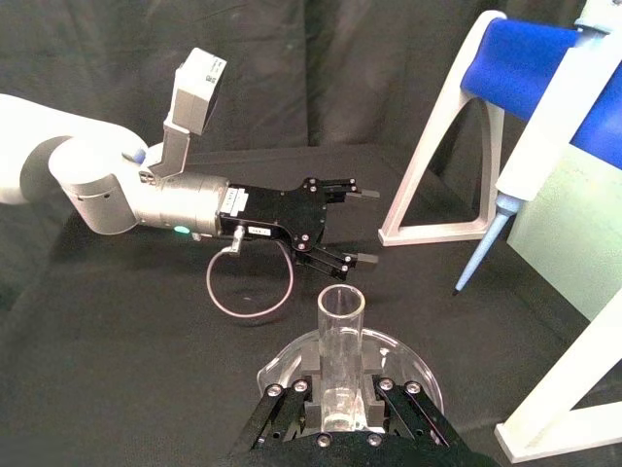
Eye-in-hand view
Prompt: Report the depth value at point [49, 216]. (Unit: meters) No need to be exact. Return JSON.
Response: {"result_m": 0.78}

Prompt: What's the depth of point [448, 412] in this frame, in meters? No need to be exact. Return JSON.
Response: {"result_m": 0.33}

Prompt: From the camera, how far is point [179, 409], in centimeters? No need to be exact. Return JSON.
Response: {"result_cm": 32}

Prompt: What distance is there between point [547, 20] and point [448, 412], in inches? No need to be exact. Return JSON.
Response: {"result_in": 27}

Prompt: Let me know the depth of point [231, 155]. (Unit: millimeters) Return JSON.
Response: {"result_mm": 759}

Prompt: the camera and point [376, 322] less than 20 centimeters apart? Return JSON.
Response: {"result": false}

